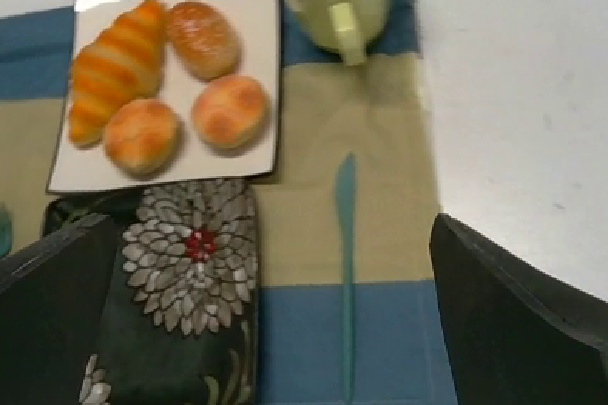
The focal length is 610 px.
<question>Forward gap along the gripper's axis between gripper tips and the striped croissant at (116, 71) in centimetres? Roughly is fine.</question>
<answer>Approx. 32 cm</answer>
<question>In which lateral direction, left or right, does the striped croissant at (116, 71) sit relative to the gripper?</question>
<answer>Left</answer>
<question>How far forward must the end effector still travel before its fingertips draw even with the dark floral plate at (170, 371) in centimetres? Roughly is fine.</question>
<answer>Approx. 9 cm</answer>
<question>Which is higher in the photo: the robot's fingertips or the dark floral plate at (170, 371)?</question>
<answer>The robot's fingertips</answer>
